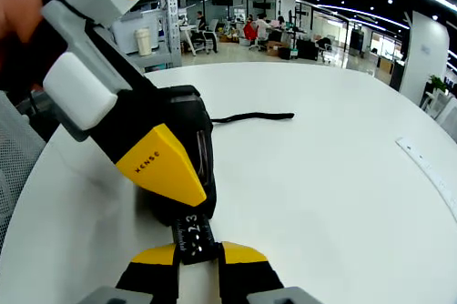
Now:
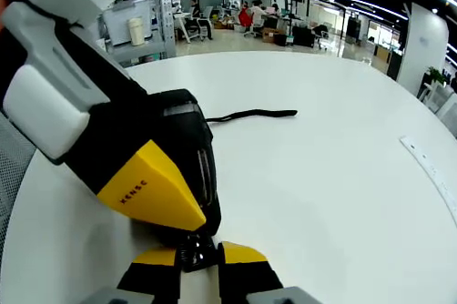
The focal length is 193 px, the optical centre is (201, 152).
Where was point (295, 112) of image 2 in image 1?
[292, 115]
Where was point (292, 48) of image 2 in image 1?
[296, 61]
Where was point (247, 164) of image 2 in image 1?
[247, 160]
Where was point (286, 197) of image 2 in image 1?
[284, 190]
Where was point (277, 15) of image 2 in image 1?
[281, 28]
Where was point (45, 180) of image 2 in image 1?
[54, 173]
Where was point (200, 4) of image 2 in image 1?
[206, 16]
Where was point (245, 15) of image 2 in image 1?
[250, 28]
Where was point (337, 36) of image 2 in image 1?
[340, 49]
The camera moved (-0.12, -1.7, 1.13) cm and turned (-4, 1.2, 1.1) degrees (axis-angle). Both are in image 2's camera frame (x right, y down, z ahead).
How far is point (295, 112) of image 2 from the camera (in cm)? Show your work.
Same point in image 1: (292, 115)
Lens distortion: too large to triangulate
Depth ~ 23.6 cm
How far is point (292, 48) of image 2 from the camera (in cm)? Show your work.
Same point in image 1: (296, 61)
Lens distortion: too large to triangulate
Depth ~ 336.8 cm
